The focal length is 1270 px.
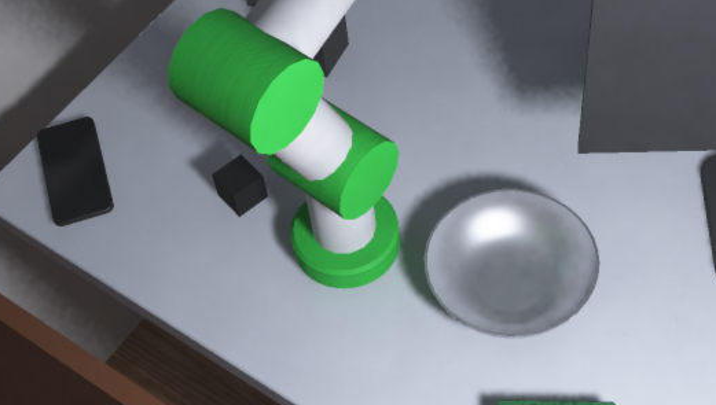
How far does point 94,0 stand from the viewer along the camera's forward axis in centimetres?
166.1

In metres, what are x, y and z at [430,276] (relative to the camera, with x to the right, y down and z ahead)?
(0.074, 0.076, 1.298)

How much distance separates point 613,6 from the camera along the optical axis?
108.3 centimetres

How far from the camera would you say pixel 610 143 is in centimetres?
124.1

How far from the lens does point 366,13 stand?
5.147ft

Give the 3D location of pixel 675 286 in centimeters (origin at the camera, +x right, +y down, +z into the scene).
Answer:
(32.7, 8.6, 131.5)

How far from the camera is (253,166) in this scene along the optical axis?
1.396 metres

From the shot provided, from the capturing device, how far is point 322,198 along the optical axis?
3.993ft

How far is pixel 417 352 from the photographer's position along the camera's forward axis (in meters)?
1.295

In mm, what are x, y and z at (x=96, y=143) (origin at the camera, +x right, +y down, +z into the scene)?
(-306, -69, 1475)

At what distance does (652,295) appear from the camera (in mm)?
1311

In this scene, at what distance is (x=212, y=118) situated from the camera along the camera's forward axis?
3.426ft
